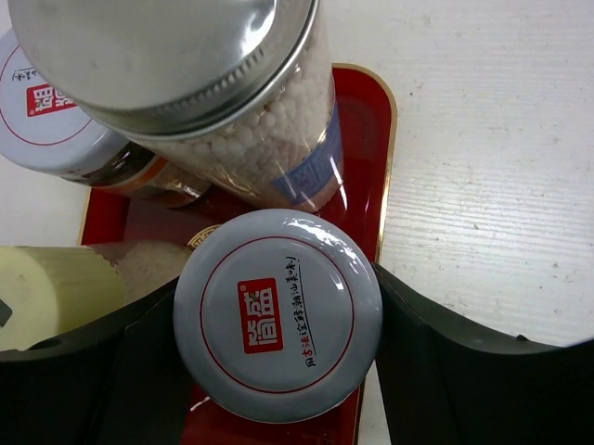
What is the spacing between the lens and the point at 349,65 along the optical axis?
0.19m

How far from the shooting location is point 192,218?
8.57 inches

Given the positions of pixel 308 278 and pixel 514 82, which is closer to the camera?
pixel 308 278

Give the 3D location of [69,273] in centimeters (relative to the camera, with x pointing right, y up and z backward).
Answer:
(-7.3, -1.5, -11.5)

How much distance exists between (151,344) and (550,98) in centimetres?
22.6

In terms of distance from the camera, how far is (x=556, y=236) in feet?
0.62

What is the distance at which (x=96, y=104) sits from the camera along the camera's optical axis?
6.3 centimetres

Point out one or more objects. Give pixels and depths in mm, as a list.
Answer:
- lilac-capped jar (277, 313): 99 mm
- silver-capped bead bottle (158, 56): 60 mm
- yellow-green-capped bottle (56, 288): 108 mm

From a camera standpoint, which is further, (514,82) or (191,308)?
(514,82)

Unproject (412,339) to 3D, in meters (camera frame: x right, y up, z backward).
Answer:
(0.027, -0.027, -0.085)

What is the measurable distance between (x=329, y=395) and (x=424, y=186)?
13.8cm

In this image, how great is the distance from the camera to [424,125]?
205 mm

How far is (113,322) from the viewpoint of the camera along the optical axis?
0.09 meters

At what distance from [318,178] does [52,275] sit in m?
0.10

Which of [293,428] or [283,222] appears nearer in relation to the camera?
[283,222]

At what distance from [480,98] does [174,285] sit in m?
0.19

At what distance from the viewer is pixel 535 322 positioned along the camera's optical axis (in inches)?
7.31

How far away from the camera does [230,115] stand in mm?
71
